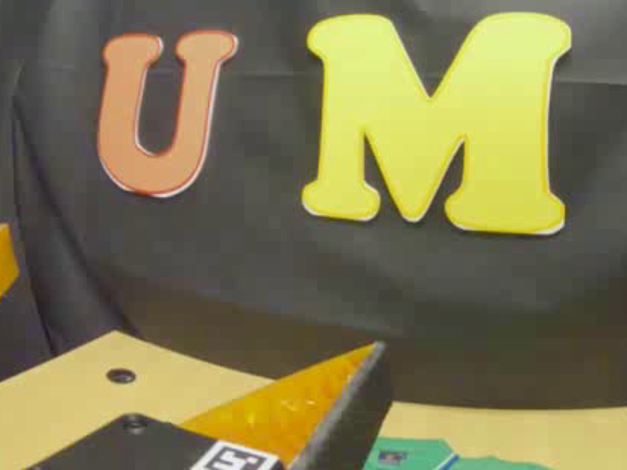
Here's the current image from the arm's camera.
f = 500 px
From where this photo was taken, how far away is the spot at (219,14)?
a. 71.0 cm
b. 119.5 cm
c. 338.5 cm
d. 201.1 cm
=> a. 71.0 cm
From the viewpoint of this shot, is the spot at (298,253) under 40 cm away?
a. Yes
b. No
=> b. No
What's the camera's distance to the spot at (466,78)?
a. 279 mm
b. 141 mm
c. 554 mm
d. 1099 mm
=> c. 554 mm
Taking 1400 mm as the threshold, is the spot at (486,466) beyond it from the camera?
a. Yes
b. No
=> b. No
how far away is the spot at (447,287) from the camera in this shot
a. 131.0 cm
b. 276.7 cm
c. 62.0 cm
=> c. 62.0 cm
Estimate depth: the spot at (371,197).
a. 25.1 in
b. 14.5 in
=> a. 25.1 in
